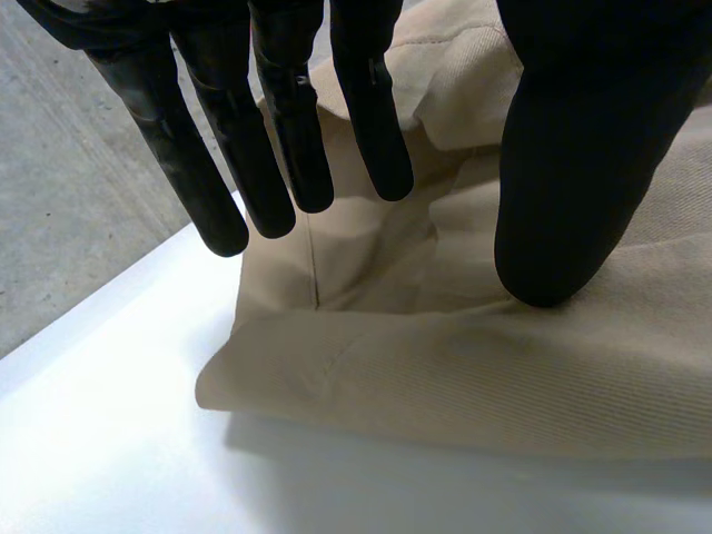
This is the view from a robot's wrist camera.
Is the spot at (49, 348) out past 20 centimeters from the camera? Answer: Yes.
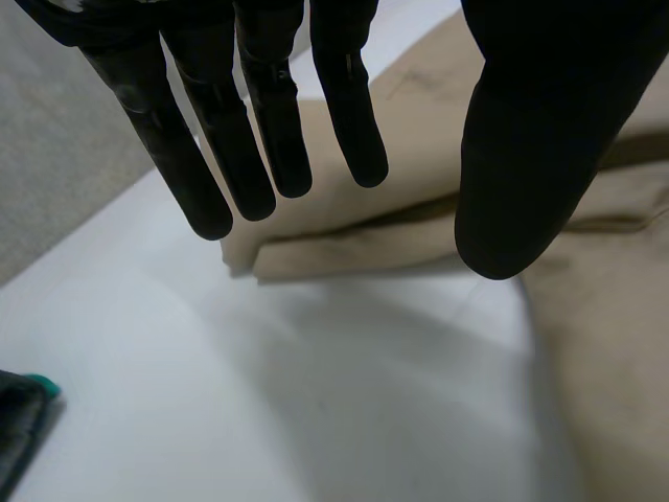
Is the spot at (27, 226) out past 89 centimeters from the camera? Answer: No.
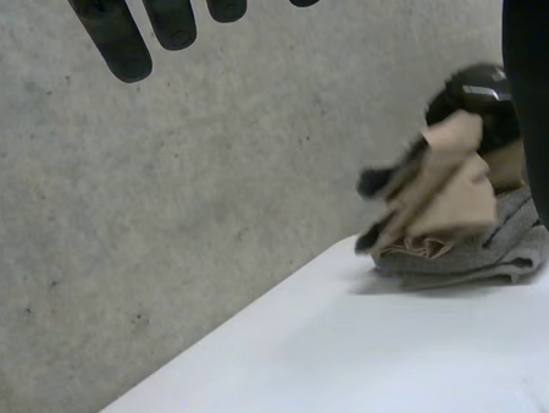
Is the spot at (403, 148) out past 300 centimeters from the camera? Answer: No.
